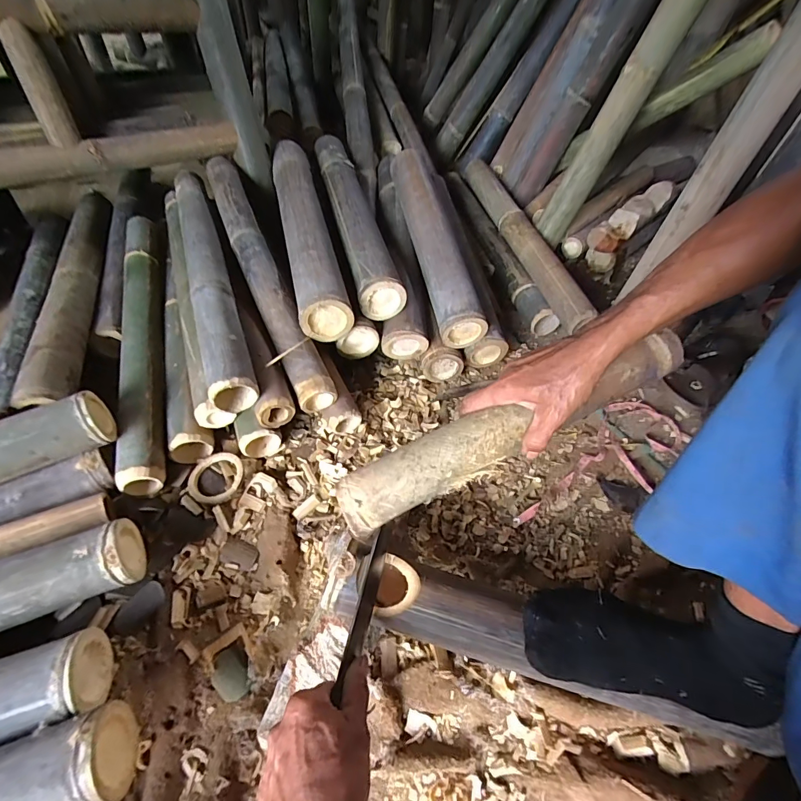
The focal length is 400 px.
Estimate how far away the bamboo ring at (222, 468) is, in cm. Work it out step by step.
Opposite edges: (188, 478), (243, 478)
Real span ≈ 8.2 cm
Apparent span = 243 - 188 = 55 px
Depth = focal length × real span / apparent span = 400 × 8.2 / 55 = 59.6 cm
